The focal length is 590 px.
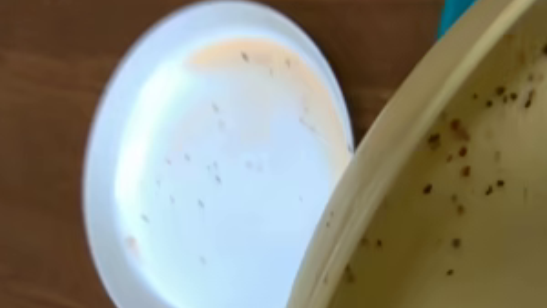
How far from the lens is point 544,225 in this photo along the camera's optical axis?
0.366 ft

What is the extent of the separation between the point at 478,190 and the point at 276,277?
19.4 cm

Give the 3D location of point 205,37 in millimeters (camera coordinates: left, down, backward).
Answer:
(36, -60, -320)

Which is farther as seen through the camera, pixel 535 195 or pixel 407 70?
pixel 407 70

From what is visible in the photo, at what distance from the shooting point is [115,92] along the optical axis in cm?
35.2

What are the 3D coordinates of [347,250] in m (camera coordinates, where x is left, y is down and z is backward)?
(-0.010, 0.013, -0.079)

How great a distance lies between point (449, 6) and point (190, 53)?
0.14 m

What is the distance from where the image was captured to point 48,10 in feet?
1.48

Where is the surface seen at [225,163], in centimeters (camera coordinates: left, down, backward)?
(2.6, 0.5, -31.8)

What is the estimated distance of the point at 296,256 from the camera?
28.0 centimetres

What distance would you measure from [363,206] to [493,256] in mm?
41

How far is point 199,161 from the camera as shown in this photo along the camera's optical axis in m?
0.33

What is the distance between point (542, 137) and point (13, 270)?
0.43 m

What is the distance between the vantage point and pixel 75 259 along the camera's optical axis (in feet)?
1.31

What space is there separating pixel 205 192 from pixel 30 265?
18.7 cm

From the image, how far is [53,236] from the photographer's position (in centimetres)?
41.7

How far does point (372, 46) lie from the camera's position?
0.29 m

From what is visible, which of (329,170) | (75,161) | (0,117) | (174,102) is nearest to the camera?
(329,170)

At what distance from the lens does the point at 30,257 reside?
431 mm

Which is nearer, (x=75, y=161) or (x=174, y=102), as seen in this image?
(x=174, y=102)

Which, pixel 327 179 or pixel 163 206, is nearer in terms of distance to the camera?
pixel 327 179

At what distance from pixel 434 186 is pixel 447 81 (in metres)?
0.03

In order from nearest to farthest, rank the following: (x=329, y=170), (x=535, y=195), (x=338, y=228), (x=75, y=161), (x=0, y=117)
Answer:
1. (x=338, y=228)
2. (x=535, y=195)
3. (x=329, y=170)
4. (x=75, y=161)
5. (x=0, y=117)
